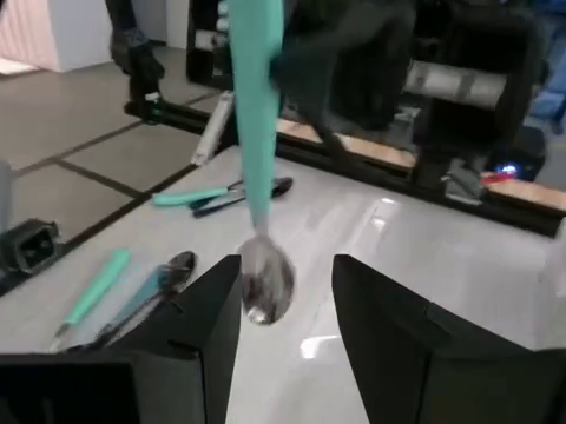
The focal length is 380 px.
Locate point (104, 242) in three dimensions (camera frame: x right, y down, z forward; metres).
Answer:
(-0.231, 0.039, 0.483)

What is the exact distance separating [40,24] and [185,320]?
470.6 centimetres

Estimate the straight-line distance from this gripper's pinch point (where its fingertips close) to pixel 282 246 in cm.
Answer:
41.1

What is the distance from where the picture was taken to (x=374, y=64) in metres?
0.179

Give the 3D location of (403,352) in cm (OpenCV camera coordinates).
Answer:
(2.1, 2.5, 7.0)

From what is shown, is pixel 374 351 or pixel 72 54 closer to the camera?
pixel 374 351

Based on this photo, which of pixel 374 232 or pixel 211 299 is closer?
pixel 211 299

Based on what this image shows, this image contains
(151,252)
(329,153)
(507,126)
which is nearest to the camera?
(507,126)

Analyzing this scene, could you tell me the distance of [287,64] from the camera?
0.139 m

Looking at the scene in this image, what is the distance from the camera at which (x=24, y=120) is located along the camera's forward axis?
303.7 centimetres

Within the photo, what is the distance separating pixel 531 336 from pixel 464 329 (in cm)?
45.0

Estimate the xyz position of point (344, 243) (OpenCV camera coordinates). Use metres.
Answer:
(0.085, 0.043, 0.541)

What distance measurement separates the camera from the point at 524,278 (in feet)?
1.701

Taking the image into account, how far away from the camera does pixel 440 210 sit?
2.132 feet

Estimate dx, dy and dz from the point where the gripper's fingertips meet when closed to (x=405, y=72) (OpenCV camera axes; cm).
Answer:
(5.1, -8.1, 6.6)

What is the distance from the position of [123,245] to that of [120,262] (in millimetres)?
43

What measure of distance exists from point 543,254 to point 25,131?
11.076 ft

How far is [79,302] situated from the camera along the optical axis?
38.9 cm

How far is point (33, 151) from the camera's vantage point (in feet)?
8.532

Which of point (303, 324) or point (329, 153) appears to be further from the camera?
point (329, 153)

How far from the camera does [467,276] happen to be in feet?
1.673

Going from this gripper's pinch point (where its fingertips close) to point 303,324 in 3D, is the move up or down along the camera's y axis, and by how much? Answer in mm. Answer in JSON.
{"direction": "down", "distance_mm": 100}

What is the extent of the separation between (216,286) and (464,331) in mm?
48

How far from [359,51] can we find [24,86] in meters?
4.640

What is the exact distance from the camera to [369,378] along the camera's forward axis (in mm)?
84

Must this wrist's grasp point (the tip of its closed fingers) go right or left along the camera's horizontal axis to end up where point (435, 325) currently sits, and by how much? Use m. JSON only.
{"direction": "right", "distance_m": 0.023}

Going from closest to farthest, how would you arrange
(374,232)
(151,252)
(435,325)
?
(435,325)
(151,252)
(374,232)
